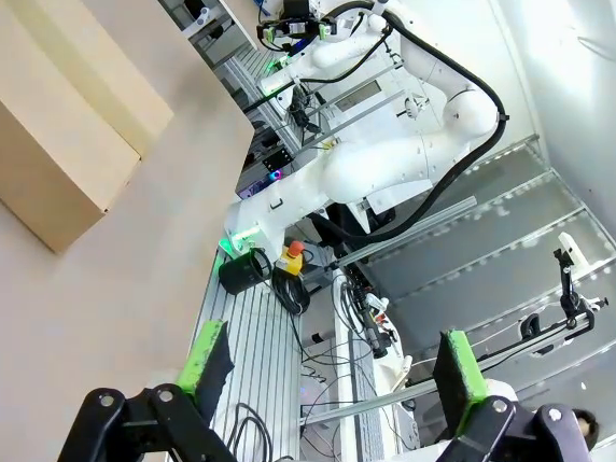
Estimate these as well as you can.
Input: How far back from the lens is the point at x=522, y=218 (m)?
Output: 3.17 m
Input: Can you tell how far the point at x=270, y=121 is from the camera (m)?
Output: 1.88 m
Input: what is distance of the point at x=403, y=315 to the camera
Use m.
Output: 3.22 m
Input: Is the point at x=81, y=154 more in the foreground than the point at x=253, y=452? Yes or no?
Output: Yes
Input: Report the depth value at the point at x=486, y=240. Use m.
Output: 3.22 m
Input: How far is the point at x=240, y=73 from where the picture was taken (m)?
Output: 1.72 m
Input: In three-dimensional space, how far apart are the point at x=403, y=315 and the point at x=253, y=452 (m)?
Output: 2.70 m
